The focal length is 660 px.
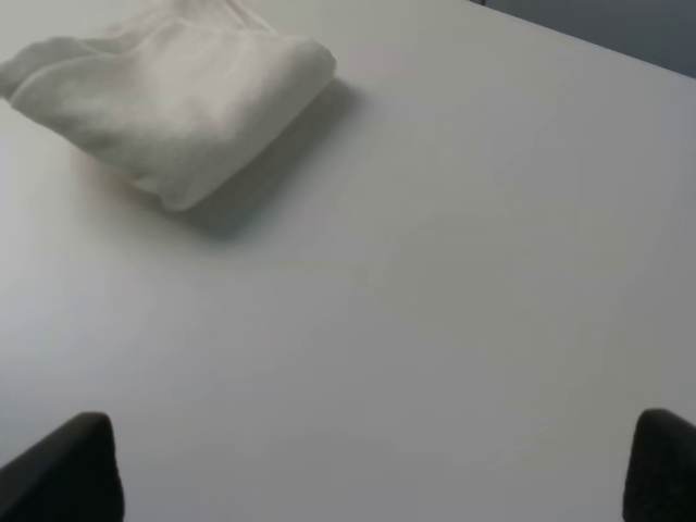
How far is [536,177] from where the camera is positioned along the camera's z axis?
485mm

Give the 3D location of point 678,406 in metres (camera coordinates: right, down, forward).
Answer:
(0.197, 0.086, 0.402)

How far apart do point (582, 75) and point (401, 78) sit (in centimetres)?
14.6

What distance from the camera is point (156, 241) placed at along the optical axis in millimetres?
451

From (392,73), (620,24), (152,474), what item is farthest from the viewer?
(620,24)

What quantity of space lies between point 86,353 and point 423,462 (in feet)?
0.703

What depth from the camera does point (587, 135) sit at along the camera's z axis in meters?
0.507

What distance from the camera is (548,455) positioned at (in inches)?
15.17

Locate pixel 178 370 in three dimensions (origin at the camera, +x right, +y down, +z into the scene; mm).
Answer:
(-105, 65, 406)

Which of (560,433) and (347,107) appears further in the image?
(347,107)

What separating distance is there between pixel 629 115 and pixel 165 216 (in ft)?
1.175

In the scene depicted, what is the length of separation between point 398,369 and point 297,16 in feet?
1.069

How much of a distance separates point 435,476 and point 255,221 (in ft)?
0.678

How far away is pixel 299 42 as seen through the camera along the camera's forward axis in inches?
19.11

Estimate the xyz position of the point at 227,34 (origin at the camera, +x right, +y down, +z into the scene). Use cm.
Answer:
(-9.2, -17.2, 50.2)

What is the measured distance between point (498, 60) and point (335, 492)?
366 millimetres

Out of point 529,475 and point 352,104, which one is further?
point 352,104

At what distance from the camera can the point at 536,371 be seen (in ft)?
1.348

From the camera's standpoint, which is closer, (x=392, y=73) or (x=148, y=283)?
(x=148, y=283)

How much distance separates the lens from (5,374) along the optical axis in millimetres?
403

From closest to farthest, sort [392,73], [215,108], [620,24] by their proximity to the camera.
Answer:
[215,108] → [392,73] → [620,24]

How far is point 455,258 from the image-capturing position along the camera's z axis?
44.9 cm

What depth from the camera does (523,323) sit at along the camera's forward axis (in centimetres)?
42.7
